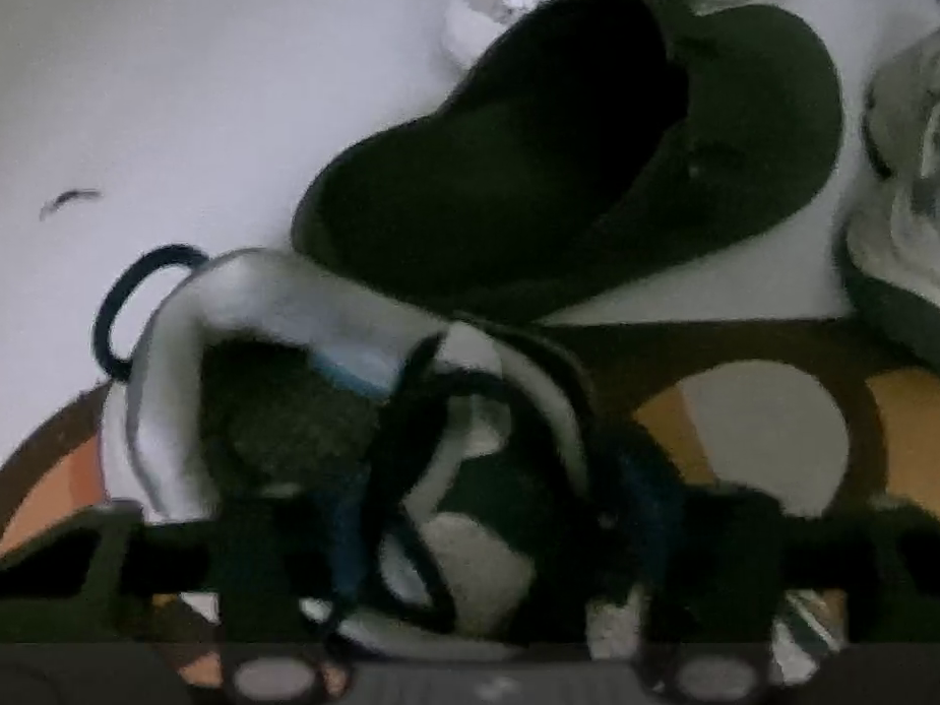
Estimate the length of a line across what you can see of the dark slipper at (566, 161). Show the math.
True size ≈ 11.0 cm
Edges: (514, 25), (614, 285)
Size in pixels = √((614 - 514)² + (285 - 25)²) = 279 px
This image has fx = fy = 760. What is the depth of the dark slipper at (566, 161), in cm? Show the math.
Depth = focal length · true size / size in pixels = 760 · 11.0 / 279 = 30.0 cm
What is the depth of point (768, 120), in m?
0.297
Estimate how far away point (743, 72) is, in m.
0.291
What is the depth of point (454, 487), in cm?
13.5
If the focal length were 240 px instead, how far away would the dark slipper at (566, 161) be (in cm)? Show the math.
Depth = focal length · true size / size in pixels = 240 · 11.0 / 279 = 9.5 cm
